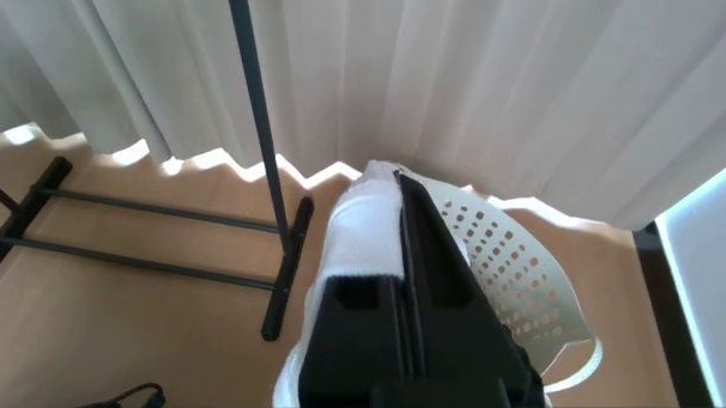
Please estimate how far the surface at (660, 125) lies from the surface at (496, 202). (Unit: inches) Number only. 18.1
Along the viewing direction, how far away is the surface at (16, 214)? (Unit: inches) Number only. 40.9
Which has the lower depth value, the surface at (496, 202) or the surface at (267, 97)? surface at (267, 97)
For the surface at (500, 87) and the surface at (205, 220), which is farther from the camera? surface at (205, 220)
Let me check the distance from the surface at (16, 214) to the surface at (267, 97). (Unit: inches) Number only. 29.9
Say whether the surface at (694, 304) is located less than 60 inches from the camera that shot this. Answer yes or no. Yes
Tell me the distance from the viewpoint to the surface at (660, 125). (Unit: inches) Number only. 33.1
